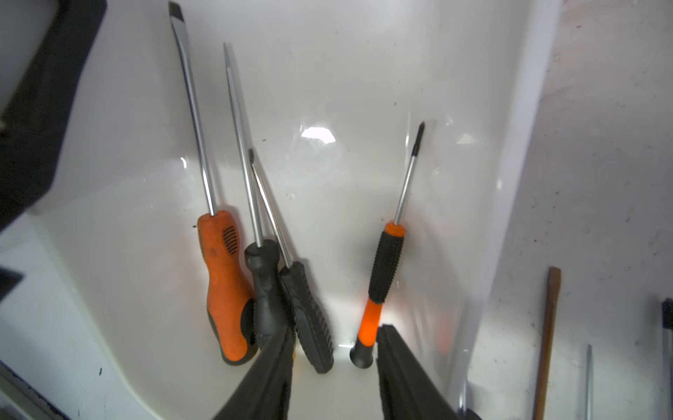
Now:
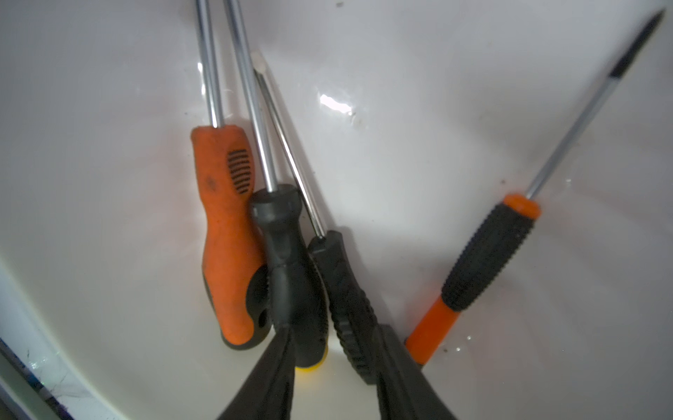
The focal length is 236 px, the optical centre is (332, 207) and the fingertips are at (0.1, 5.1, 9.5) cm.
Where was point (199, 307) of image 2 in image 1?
[203, 338]
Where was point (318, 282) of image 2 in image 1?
[291, 303]
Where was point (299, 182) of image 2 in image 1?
[276, 235]
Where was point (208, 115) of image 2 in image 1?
[207, 207]
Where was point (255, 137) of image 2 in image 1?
[239, 214]
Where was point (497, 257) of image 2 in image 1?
[391, 264]
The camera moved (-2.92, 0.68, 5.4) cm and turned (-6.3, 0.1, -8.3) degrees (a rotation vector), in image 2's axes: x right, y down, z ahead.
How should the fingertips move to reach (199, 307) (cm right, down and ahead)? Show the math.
Match in image 1: (203, 338)
Lens distortion: small, but non-square pixels can throw off triangulation
Depth ≈ 11.6 cm
Right of the camera ≈ -6.6 cm
Down from the camera ≈ 4.6 cm
From the fingertips = (right, down, depth) - fingertips = (-6.6, 4.6, 11.6) - (0.1, 5.1, 9.5) = (-6.7, -0.5, 2.1) cm
Between the fingers? no
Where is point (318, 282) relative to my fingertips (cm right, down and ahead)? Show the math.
Match in image 1: (291, 303)
Lens distortion: small
Corrected for the turn = (291, 303) rotated by (6.3, -0.1, 8.3) degrees = (281, 267)
Parallax in x = 281 - 318 = -37 px
Pixels from centre = 281 - 332 = -51 px
Depth = (focal length * move right - pixels from centre * move ahead) / parallax = (236 * (-2.92) - (-51) * 5.4) / (-37) = (-689.12 - (-275.4)) / (-37) = -413.72 / (-37) = 11.2 cm
Right of the camera ≈ -0.7 cm
Down from the camera ≈ 3.3 cm
From the fingertips = (right, down, depth) - fingertips = (-0.7, 3.3, 11.2) - (0.1, 5.1, 9.5) = (-0.8, -1.8, 1.7) cm
Between the fingers? no
